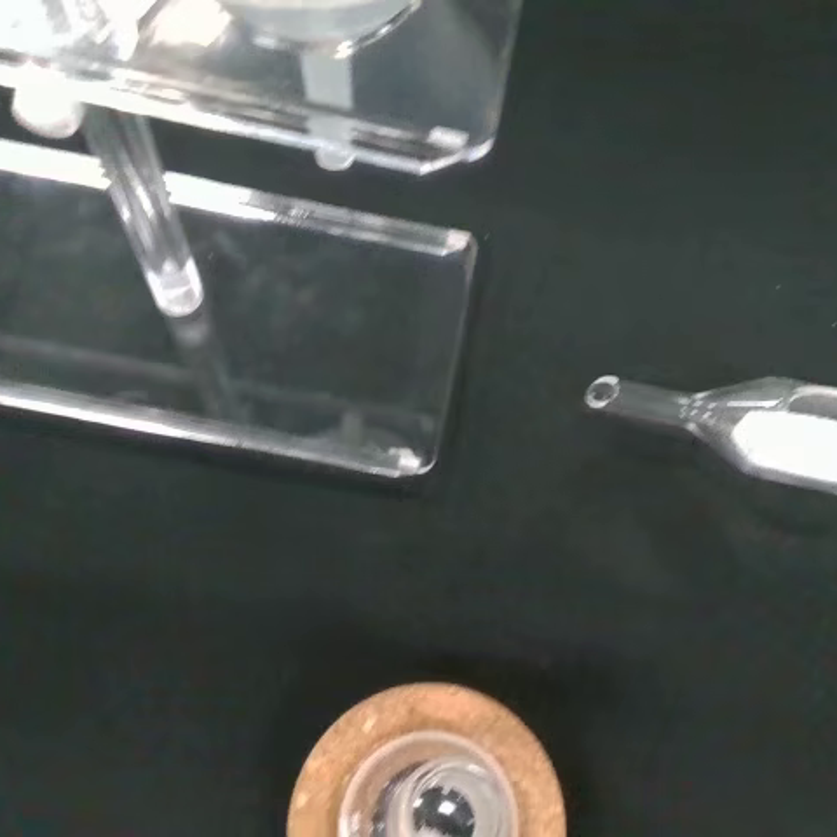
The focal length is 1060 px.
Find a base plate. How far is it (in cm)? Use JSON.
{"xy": [319, 349], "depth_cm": 37.6}
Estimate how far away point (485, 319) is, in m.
0.388
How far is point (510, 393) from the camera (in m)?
0.378
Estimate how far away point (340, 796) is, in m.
0.297
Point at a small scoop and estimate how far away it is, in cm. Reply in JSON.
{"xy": [789, 431], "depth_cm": 37.6}
